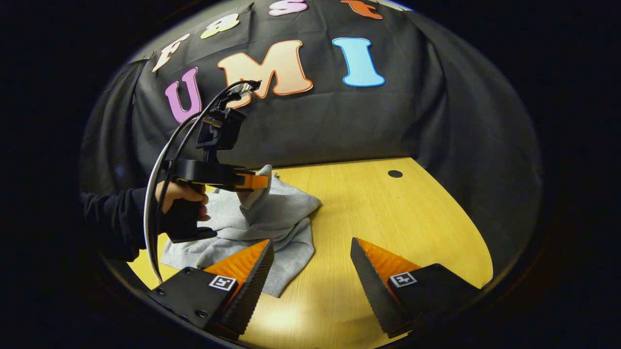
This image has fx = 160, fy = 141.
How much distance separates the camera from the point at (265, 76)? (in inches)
Estimated at 18.6 in.
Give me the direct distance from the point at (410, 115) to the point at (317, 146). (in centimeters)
It's about 43.8 cm.
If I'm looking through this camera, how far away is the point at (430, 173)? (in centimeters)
Roughly 62.5 cm from the viewpoint.
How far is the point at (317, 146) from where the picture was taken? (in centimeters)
It's about 61.3 cm away.
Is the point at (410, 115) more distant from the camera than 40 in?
No
